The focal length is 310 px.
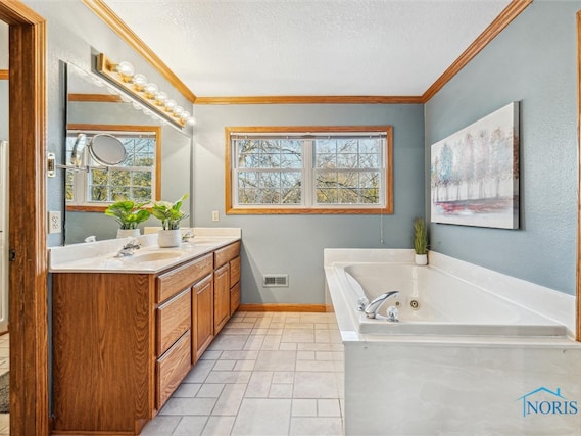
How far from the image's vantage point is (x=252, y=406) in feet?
5.84

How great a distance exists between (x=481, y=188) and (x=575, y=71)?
0.87 m

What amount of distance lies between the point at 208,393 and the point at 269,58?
8.00ft

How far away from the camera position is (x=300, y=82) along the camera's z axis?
2.92 meters

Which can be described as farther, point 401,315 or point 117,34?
point 401,315

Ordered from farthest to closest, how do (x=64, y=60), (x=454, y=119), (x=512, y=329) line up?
1. (x=454, y=119)
2. (x=64, y=60)
3. (x=512, y=329)

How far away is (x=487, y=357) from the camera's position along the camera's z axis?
135 centimetres

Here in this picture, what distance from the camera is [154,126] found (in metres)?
2.69

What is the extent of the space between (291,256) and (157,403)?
1950 millimetres

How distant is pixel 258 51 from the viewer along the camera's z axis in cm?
239

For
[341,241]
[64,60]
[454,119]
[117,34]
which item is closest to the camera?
[64,60]

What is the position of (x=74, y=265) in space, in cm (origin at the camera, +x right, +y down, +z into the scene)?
(-111, 25, 165)

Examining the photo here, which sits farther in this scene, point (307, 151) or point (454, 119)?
point (307, 151)

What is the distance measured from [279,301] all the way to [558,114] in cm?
278

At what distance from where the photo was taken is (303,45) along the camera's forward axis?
228 centimetres

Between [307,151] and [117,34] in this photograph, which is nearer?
[117,34]

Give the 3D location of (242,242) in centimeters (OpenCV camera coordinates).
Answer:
(-51, 27, 340)

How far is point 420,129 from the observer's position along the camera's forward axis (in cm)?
327

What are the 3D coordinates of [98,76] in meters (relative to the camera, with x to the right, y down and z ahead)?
(-1.19, -0.89, 1.99)

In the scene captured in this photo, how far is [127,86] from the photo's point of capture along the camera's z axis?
2.25m

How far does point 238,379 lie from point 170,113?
229cm

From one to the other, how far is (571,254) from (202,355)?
241 cm

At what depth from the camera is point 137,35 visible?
225 centimetres
